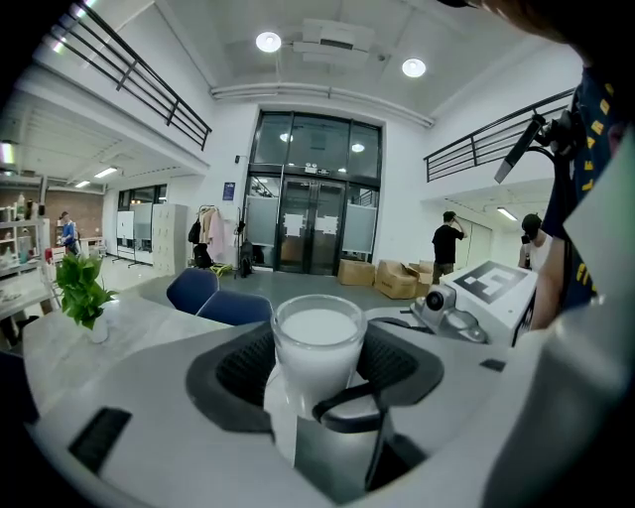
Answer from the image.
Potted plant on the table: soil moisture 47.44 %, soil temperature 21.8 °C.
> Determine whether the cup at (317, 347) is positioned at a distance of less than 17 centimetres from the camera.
Yes.
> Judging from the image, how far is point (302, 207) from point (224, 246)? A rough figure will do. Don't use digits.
Two hundred nine centimetres.
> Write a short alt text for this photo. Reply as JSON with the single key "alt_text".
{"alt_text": "Wide-angle view from a gripper holding a clear glass, in a bright, high-ceilinged room with a few people in the background."}
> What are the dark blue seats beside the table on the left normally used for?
They are chairs, used for sitting on.
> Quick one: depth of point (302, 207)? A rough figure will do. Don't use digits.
Three hundred sixty-nine centimetres.
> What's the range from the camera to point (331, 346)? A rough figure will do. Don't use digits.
Eight centimetres.
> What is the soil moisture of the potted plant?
47.44 %
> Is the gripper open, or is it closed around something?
The gripper looks closed around a clear glass.
